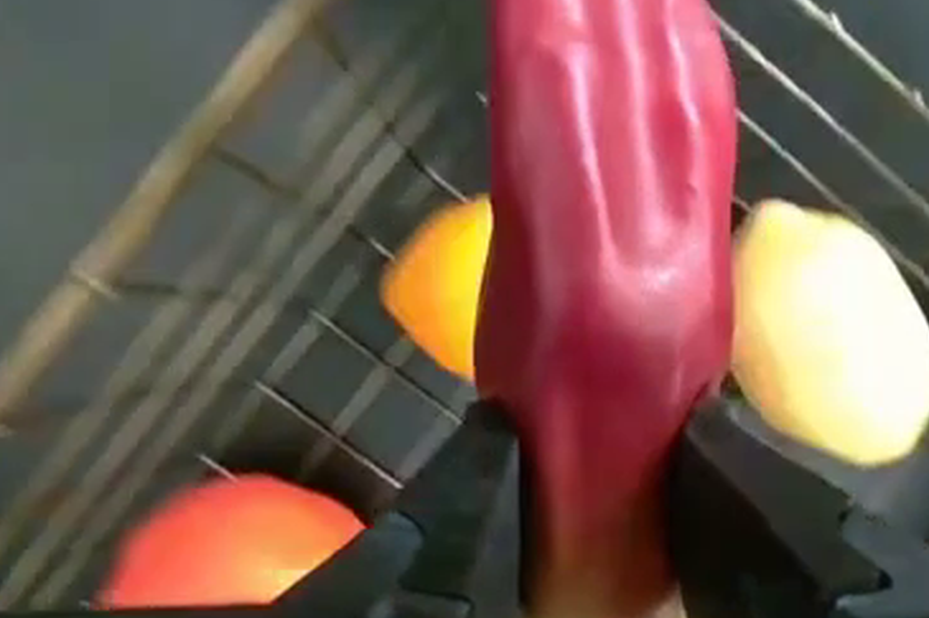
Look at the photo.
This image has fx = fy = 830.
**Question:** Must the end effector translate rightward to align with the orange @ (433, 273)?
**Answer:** No.

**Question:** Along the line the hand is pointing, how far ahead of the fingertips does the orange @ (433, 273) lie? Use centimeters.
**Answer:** 12.0 cm.

